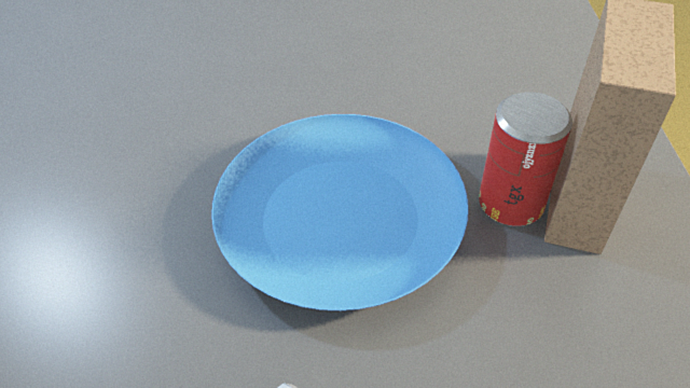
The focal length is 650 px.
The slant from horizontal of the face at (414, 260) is 23°.
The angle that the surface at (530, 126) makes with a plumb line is 90°.
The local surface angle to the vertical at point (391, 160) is 67°.
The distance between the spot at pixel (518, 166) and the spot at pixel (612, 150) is 8 centimetres.
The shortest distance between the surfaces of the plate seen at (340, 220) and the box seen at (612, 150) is 8 centimetres.
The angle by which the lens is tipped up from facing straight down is 41°.
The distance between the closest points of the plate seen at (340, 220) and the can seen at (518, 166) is 2 centimetres.
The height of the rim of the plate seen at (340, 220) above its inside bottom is 3 centimetres.
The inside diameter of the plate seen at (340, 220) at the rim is 24 centimetres.
